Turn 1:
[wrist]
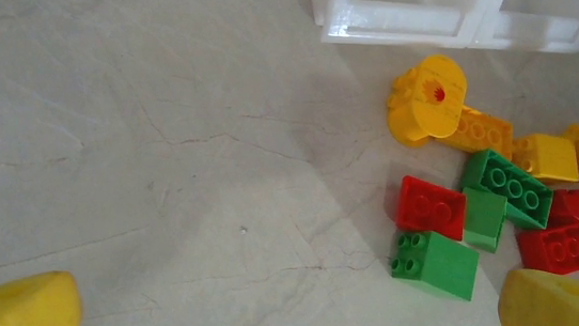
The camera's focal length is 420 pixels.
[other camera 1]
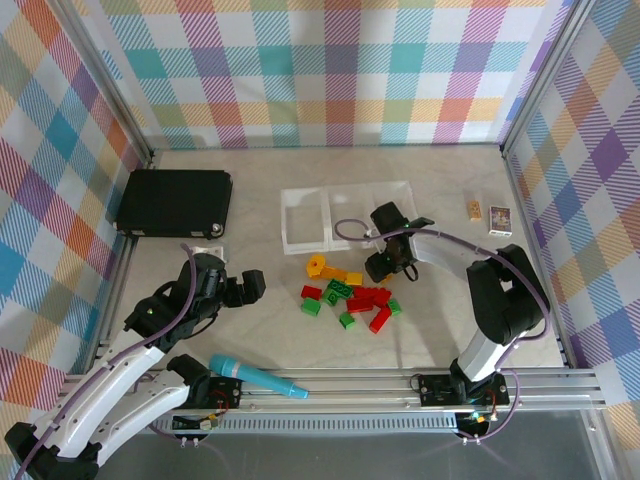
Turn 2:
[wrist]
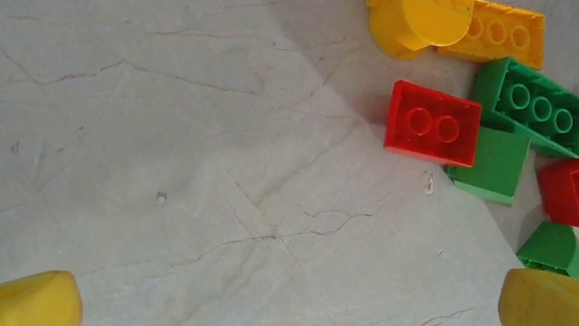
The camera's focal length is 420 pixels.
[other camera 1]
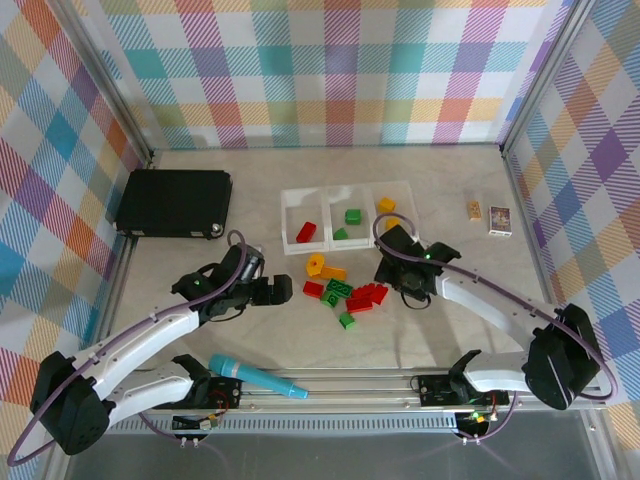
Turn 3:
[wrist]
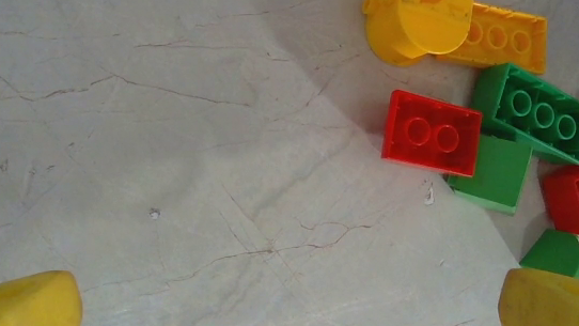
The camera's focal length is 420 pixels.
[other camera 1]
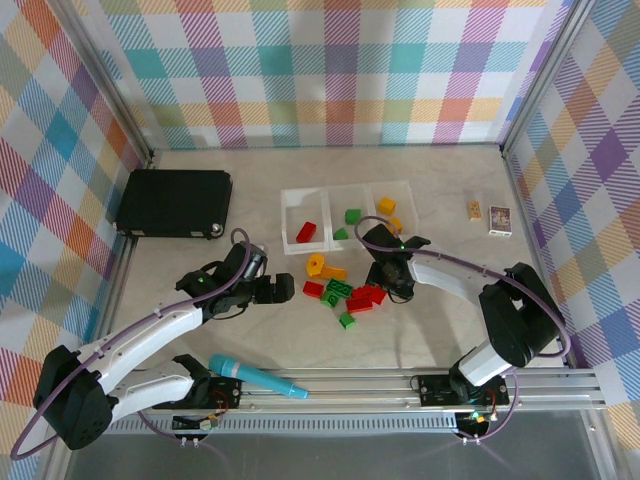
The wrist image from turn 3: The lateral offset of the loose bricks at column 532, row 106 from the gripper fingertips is 5.0 inches right.
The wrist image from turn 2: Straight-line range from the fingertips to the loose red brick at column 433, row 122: 5.4 inches.
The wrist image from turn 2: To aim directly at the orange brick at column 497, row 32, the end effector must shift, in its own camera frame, up.
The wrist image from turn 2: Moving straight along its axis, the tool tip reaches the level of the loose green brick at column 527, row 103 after 5.2 inches.
